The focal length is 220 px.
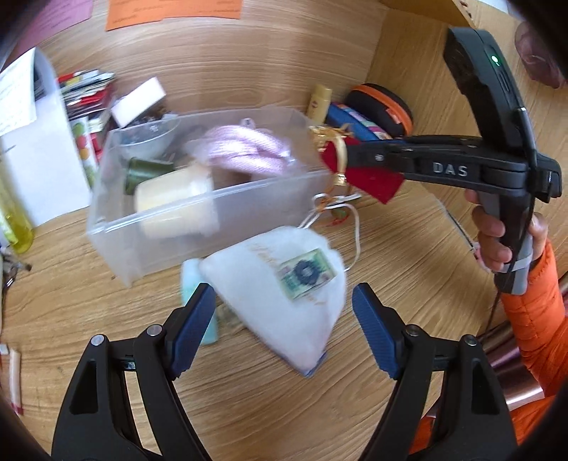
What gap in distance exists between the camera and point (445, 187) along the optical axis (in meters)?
0.333

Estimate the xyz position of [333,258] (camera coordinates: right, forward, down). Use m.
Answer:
(0.040, 0.170, 0.022)

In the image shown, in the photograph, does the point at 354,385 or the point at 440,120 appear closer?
the point at 354,385

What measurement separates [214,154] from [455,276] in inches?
12.65

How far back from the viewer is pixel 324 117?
0.378 m

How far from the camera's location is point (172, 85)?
0.800 ft

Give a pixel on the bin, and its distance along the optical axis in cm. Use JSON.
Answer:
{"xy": [117, 255], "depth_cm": 11.5}

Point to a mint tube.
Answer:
[194,280]

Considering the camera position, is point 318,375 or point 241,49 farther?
point 241,49

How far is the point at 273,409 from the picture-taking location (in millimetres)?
115

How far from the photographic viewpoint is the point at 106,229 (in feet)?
0.318

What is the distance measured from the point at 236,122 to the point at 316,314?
0.237 meters

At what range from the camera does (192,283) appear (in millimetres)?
153

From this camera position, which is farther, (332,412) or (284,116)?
(284,116)

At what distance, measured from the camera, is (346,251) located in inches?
8.76

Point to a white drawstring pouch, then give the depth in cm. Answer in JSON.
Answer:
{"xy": [277, 294], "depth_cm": 14.6}

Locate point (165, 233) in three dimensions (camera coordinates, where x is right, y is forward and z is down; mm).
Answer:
(-80, 132, 2)

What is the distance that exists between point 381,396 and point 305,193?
188 mm

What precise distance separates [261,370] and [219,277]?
2.98 inches

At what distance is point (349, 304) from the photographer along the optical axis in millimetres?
183
